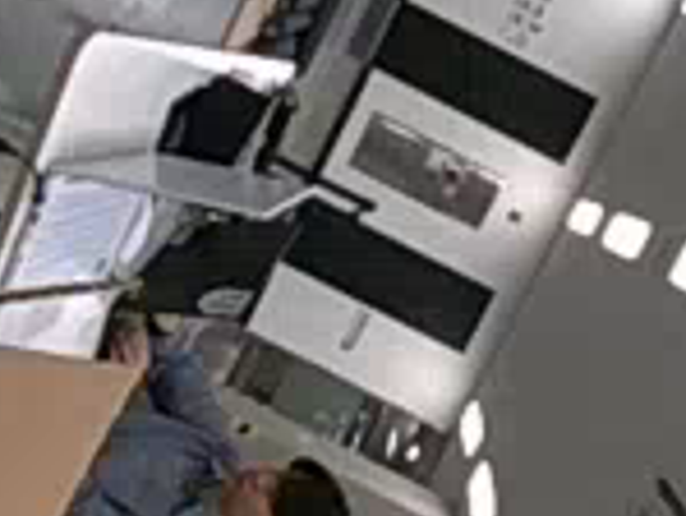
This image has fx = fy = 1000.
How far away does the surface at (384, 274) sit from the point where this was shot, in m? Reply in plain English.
Looking through the camera, the surface at (384, 274) is about 10.66m away.
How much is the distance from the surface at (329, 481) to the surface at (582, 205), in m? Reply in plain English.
The surface at (329, 481) and the surface at (582, 205) are 8.13m apart.
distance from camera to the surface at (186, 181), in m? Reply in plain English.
The depth of the surface at (186, 181) is 1.14m.
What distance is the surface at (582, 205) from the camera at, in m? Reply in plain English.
Measured from the camera, the surface at (582, 205) is 9.73m away.
